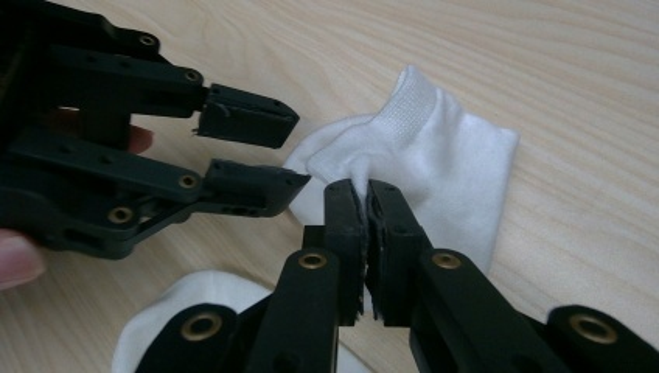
- closer one? pixel 20,131 / pixel 216,94
- pixel 20,131
- Is a white sock in the frame?
- yes
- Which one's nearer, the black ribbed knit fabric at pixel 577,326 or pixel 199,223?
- no black ribbed knit fabric in this image
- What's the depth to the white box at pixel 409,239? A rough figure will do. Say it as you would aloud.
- white box not visible
- How far back from the lens is pixel 473,109? A rough figure will do. Say it as you would aloud.
- seventeen centimetres
